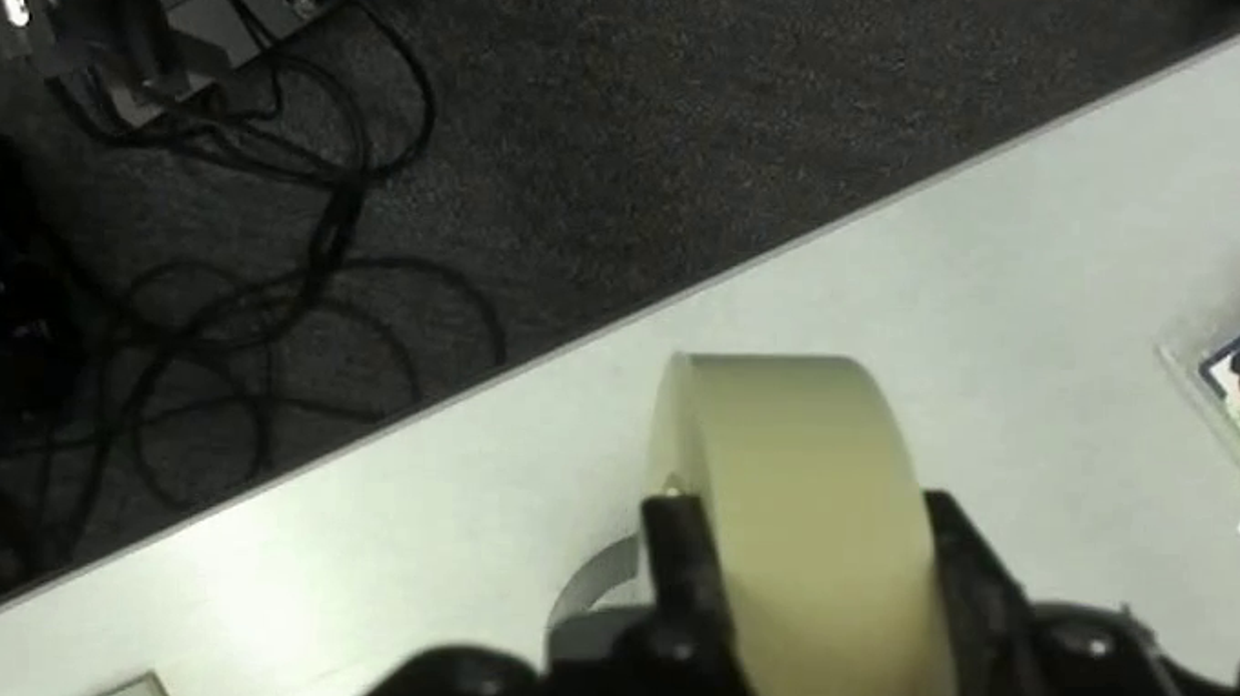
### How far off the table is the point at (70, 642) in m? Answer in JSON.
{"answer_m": 0.000}

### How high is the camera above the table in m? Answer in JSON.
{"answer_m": 0.484}

